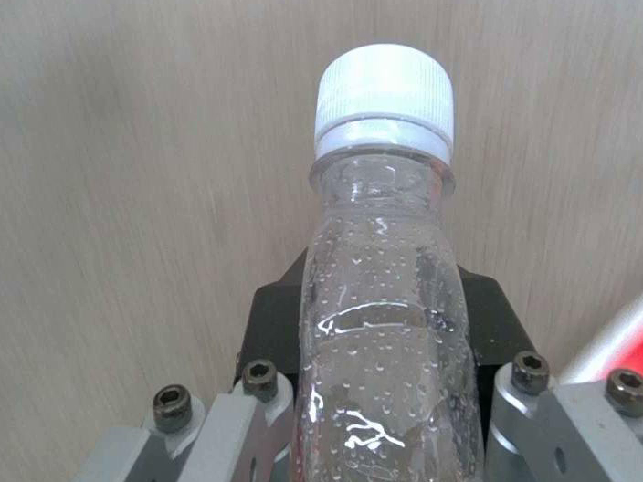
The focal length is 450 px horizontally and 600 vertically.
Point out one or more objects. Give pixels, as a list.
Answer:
- small clear plastic bottle (384, 328)

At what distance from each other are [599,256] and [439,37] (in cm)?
12.1

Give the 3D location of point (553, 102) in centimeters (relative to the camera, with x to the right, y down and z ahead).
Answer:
(11.7, -5.2, 22.3)

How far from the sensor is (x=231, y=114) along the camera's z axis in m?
0.254

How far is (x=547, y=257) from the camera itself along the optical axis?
19.7 cm

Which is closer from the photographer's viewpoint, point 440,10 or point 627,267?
point 627,267

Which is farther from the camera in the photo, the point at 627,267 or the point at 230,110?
the point at 230,110

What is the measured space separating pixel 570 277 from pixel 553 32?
0.355 feet

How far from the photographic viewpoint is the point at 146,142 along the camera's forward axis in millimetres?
255

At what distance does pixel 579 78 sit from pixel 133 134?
0.241 meters

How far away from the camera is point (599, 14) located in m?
0.242

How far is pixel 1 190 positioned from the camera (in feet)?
0.839

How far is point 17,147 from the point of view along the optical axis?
265mm

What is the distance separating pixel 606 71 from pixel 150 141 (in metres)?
0.244

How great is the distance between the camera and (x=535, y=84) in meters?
0.228

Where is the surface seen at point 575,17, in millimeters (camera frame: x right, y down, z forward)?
(138, -91, 243)

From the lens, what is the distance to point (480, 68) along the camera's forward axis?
238 mm
